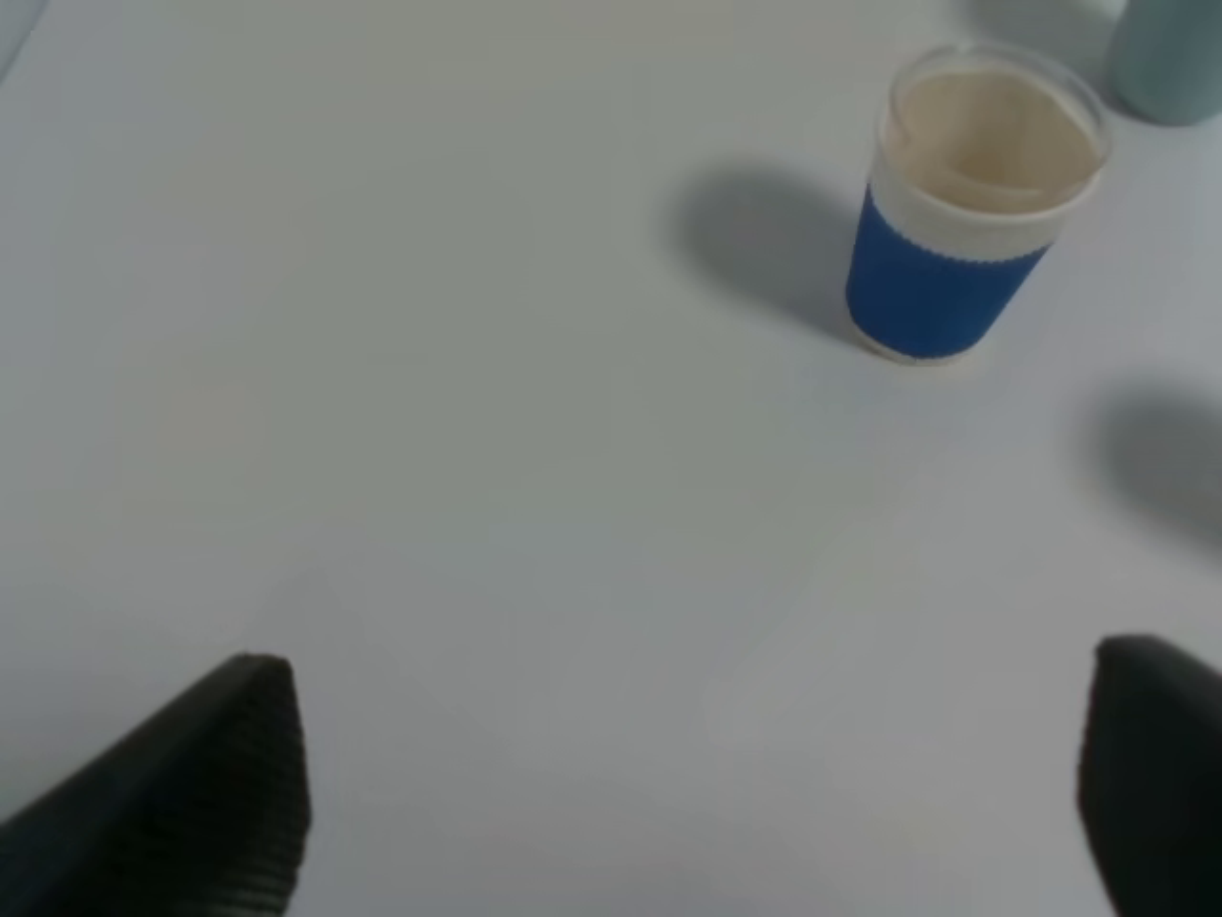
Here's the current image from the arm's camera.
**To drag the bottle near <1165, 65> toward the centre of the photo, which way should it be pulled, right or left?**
left

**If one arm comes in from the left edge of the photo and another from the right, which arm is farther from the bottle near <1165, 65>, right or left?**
left

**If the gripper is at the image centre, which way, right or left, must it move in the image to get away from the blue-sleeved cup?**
left

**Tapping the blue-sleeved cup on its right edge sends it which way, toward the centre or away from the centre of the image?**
toward the centre

